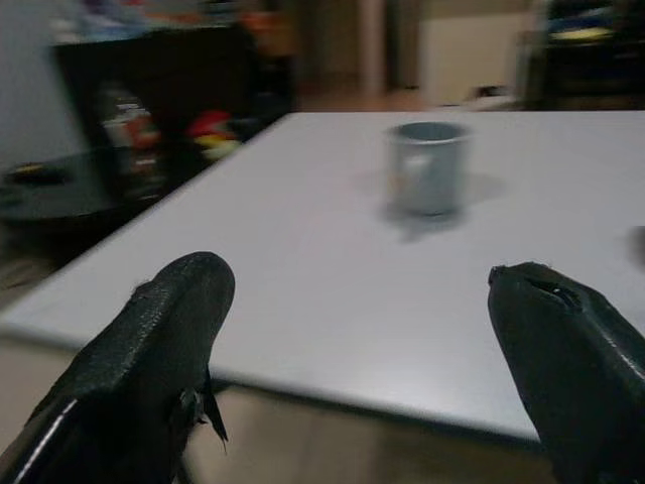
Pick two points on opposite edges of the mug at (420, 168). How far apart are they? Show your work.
Real size ≈ 7.2 cm
Opposite edges: (389, 168), (463, 168)
Size in the image = 463 − 389 = 74 px
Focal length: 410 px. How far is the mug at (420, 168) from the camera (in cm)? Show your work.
Depth = focal length × real size / size in the image = 410 × 7.2 / 74 = 39.9 cm
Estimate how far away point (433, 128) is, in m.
0.443
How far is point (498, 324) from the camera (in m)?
0.098
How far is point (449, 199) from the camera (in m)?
0.423
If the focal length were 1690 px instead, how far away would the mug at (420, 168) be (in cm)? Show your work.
Depth = focal length × real size / size in the image = 1690 × 7.2 / 74 = 164.4 cm
